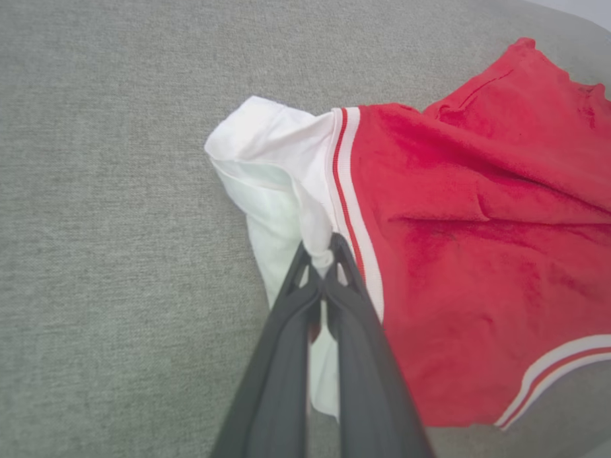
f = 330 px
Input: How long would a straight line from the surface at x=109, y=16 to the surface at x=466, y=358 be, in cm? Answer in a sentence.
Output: The real-world distance between the surface at x=109, y=16 and the surface at x=466, y=358 is approximately 30.0 centimeters.
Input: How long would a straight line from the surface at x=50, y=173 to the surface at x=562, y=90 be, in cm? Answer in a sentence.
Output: The real-world distance between the surface at x=50, y=173 and the surface at x=562, y=90 is approximately 39.6 centimeters.
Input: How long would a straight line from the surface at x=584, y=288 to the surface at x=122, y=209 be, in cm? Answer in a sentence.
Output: The real-world distance between the surface at x=584, y=288 and the surface at x=122, y=209 is approximately 27.7 centimeters.
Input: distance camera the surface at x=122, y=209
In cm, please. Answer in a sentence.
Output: From where the picture was taken, the surface at x=122, y=209 is about 16.1 centimeters away.
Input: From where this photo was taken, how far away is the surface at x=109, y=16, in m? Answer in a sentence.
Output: The estimated depth of the surface at x=109, y=16 from the camera is 0.214 meters.
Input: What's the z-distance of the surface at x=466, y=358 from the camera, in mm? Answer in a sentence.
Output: In camera coordinates, the surface at x=466, y=358 has a depth of 162 millimeters.
